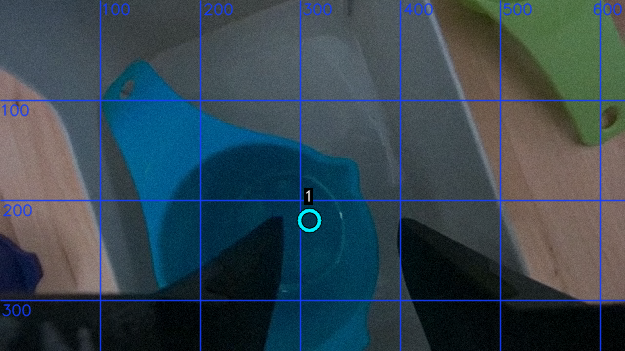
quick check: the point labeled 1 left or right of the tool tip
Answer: left
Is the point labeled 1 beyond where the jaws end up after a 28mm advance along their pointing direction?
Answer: yes
